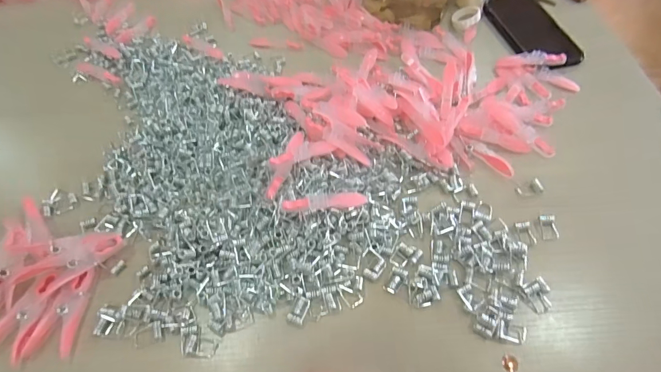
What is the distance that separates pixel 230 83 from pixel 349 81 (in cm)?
14.1

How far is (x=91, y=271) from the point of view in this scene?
0.34 metres

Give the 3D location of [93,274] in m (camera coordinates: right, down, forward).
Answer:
(-0.210, 0.079, 0.340)

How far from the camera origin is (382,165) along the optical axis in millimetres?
399

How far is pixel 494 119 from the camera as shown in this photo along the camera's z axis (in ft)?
1.41

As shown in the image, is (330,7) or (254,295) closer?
(254,295)

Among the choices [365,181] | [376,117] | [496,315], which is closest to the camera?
[496,315]

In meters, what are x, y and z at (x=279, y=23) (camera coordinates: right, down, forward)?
(-0.072, -0.229, 0.561)

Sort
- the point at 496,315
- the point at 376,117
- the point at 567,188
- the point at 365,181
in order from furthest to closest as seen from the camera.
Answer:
the point at 567,188 > the point at 376,117 > the point at 365,181 > the point at 496,315

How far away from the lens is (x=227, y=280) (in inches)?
12.73

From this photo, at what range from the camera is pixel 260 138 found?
40.5cm

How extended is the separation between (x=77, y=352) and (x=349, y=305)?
0.22 m

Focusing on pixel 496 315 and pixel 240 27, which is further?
pixel 240 27

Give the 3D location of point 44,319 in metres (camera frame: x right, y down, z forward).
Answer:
(-0.231, 0.109, 0.309)

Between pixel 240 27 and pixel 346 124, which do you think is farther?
pixel 240 27

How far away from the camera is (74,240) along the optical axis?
342 mm

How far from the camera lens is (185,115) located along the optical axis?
429mm

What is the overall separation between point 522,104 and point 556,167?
13.2cm

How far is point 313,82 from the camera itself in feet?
1.57

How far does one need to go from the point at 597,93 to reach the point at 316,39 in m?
0.36

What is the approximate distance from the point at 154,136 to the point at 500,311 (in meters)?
0.37

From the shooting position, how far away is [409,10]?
568 mm

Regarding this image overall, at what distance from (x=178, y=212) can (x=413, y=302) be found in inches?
9.07
